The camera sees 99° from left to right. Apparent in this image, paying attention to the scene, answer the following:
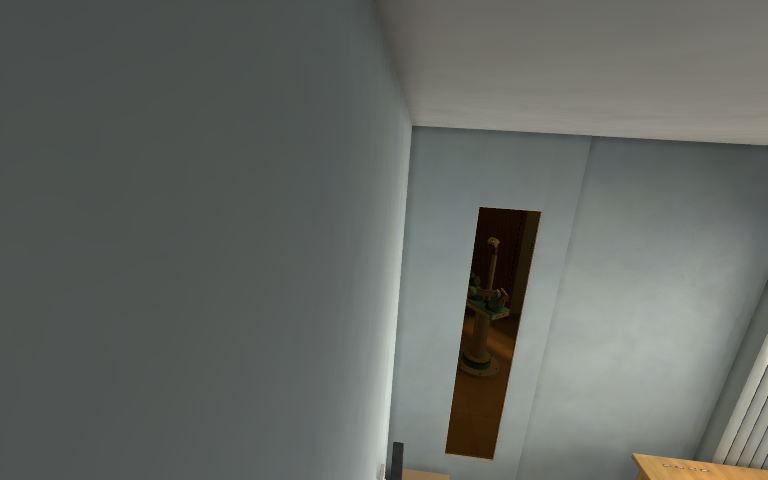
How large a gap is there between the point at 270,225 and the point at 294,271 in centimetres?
2.8

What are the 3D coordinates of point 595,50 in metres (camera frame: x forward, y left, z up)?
(0.323, -0.207, 0.186)

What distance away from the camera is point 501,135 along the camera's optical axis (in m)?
1.705

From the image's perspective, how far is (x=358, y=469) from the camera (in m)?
0.414

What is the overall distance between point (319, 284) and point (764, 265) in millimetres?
2639

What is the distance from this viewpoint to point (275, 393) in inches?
4.37

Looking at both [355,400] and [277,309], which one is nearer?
[277,309]

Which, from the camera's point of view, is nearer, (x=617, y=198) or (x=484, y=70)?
(x=484, y=70)

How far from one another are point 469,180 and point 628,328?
1.307m

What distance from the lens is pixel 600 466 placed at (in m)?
2.237

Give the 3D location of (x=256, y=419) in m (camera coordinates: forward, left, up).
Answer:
(0.098, 0.038, -0.053)

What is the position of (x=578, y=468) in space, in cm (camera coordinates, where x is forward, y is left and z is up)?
(226.0, -133.4, -156.7)

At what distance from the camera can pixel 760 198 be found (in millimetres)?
1688

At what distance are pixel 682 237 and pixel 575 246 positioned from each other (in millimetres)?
543

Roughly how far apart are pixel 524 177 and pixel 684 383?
5.395 feet

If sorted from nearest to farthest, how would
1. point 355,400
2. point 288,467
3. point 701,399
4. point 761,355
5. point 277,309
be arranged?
point 277,309
point 288,467
point 355,400
point 761,355
point 701,399

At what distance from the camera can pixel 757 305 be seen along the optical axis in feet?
6.016

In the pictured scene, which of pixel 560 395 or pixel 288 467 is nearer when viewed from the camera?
pixel 288 467

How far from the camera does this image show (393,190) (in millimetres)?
646

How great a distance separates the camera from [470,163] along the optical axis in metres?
1.758

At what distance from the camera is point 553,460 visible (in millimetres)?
2262

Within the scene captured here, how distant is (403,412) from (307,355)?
7.838ft

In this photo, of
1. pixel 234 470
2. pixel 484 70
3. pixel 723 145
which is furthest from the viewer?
pixel 723 145
